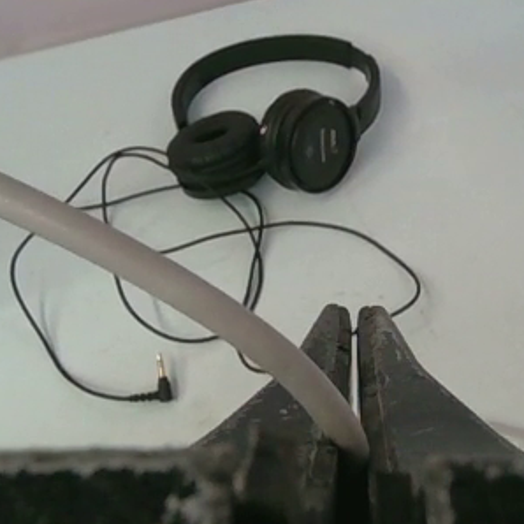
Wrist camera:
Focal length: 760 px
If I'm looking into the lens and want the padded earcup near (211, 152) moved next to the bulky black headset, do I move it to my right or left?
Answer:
Left.
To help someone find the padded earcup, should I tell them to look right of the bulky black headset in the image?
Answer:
No.
